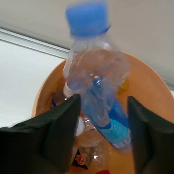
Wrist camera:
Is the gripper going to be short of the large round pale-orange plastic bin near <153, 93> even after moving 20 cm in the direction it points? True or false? false
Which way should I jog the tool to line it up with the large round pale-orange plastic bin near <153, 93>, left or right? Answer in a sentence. In the photo, the large round pale-orange plastic bin near <153, 93> is found to the right of the gripper.
